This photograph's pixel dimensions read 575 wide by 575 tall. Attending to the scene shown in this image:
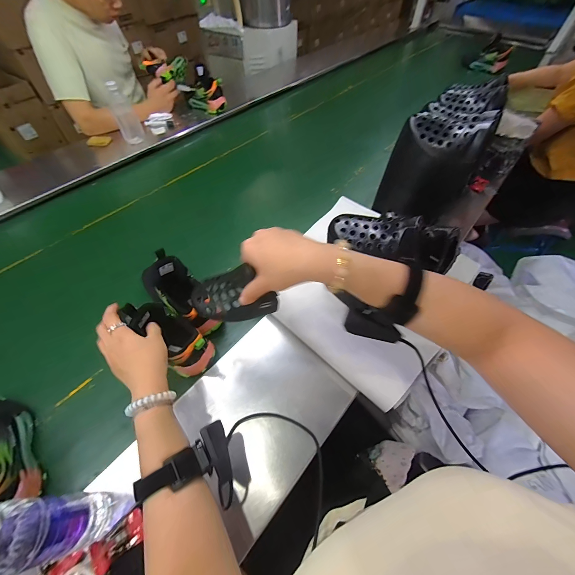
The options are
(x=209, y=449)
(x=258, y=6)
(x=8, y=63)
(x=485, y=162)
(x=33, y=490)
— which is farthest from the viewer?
(x=8, y=63)

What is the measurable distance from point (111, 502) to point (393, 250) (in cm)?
54.7

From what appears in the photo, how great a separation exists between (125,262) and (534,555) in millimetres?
1115

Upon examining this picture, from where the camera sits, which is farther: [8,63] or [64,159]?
[64,159]

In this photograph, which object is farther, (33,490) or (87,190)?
(87,190)

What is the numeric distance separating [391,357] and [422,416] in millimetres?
237

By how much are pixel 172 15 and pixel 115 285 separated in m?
1.933

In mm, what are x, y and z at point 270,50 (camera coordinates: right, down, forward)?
(-78, -1101, 1248)

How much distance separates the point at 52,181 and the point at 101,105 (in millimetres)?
1386

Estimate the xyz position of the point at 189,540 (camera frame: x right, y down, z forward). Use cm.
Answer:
(-9.5, 24.8, 26.3)

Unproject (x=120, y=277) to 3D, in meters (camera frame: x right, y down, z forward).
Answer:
(-0.593, -0.036, 0.957)

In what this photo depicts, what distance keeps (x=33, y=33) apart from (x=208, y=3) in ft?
2.441

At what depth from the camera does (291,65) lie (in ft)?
4.483

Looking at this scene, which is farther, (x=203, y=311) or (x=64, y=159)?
(x=64, y=159)

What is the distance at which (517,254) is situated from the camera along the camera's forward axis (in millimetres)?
1077

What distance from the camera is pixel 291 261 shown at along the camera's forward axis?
11.24 inches

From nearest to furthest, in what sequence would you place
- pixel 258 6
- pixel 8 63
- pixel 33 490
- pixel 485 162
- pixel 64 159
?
1. pixel 33 490
2. pixel 485 162
3. pixel 258 6
4. pixel 8 63
5. pixel 64 159

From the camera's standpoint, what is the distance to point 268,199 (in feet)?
3.669

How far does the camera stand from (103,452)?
1.493 feet

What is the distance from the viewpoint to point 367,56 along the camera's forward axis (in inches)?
66.15

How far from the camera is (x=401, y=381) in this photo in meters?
0.454

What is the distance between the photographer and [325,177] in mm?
1016

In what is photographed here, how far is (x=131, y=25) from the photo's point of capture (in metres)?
1.680
